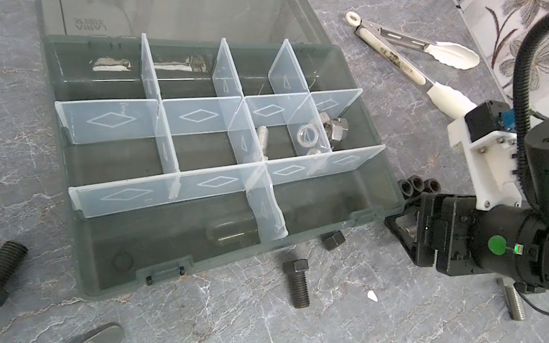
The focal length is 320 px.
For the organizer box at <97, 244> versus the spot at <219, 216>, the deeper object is the spot at <219, 216>.
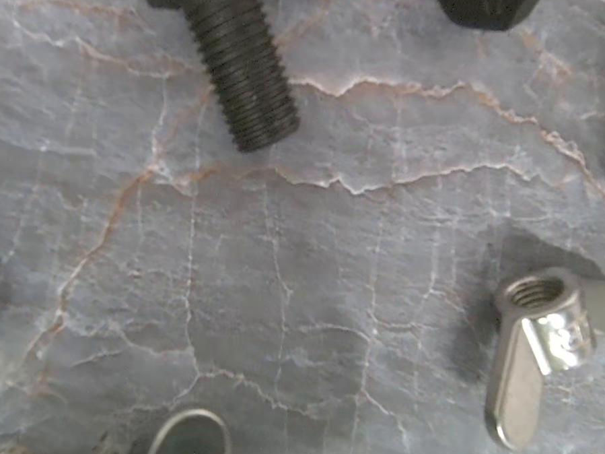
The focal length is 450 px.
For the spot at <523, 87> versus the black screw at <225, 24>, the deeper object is the spot at <523, 87>.
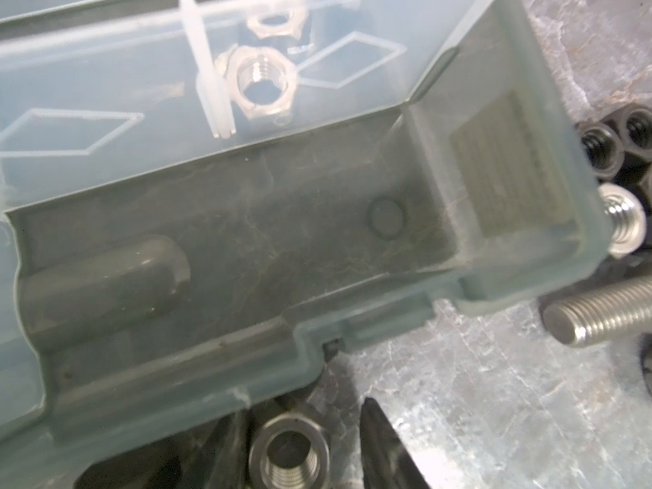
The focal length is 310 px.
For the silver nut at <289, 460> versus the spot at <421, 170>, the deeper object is the spot at <421, 170>.
